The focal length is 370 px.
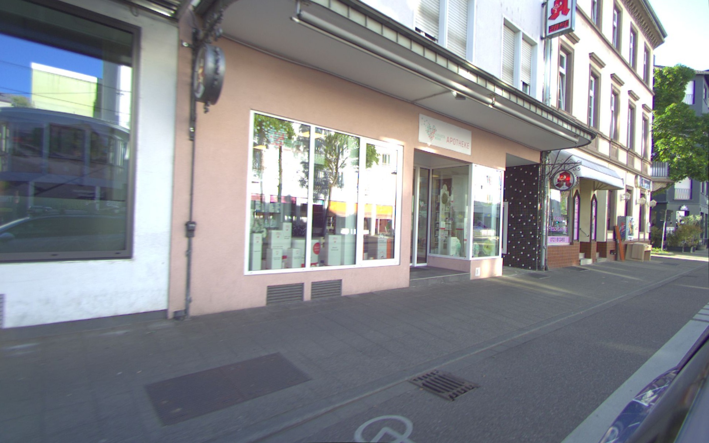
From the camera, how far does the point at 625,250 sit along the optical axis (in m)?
16.1

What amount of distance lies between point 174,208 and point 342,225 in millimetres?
2804

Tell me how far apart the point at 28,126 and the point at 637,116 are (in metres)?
22.8

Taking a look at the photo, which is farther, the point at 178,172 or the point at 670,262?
the point at 670,262

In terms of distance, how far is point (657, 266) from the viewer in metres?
14.0

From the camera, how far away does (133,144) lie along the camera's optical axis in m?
4.21

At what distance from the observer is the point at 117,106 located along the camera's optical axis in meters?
4.66

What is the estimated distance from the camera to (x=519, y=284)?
8464 mm

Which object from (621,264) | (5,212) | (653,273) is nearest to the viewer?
(5,212)

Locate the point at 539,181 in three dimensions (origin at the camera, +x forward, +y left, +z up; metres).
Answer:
(11.18, -5.80, 1.04)

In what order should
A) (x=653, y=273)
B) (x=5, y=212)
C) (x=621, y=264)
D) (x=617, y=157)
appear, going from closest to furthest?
(x=5, y=212)
(x=653, y=273)
(x=621, y=264)
(x=617, y=157)

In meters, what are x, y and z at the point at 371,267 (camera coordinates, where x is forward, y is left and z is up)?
(6.62, -0.40, -0.88)

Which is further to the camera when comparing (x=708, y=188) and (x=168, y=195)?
(x=708, y=188)

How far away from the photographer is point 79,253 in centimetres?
389

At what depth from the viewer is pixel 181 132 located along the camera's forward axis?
4.52 meters

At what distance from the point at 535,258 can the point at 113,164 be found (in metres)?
11.0

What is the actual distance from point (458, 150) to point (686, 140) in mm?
22199

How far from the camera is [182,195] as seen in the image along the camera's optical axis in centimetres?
456

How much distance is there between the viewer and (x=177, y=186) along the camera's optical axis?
4.51 m

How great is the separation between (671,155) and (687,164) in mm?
1079

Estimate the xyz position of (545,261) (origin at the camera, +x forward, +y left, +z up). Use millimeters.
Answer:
(11059, -5920, -1284)

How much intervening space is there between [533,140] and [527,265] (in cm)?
372
